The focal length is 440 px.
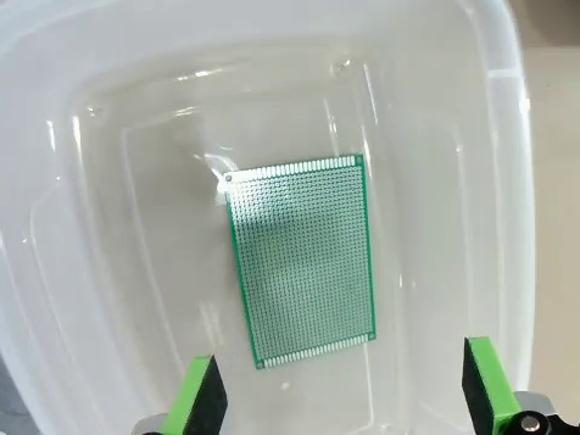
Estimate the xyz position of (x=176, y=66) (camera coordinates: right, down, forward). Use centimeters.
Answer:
(-6.0, -7.8, 21.5)

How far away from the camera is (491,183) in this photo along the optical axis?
0.181 metres

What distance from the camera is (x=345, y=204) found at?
250 millimetres

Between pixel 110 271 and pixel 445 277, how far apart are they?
185 millimetres

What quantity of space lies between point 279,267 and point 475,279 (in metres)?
0.108

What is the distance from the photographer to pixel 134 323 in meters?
0.236

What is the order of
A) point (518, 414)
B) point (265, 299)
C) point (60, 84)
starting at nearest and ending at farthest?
point (518, 414) < point (60, 84) < point (265, 299)

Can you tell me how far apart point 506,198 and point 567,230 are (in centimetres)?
18.6

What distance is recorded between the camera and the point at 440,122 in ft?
0.668

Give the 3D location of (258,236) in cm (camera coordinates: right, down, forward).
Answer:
(-1.7, 1.1, 24.3)

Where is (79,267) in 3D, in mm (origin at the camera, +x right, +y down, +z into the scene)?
(-115, 26, 222)

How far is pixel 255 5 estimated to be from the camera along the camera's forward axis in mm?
177

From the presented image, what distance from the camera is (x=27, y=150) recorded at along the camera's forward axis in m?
0.165

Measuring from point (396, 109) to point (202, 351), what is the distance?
0.586ft

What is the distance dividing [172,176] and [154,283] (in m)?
0.060

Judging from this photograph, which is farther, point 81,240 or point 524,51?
point 524,51

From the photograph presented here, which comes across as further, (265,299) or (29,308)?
(265,299)

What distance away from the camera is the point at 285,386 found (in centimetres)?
26.7

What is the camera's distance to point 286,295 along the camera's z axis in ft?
0.833

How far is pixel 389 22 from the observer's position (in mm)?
202

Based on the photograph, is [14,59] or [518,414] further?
[14,59]

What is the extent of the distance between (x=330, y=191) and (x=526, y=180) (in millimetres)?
112

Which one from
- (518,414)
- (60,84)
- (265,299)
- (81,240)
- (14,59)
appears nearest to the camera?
(518,414)
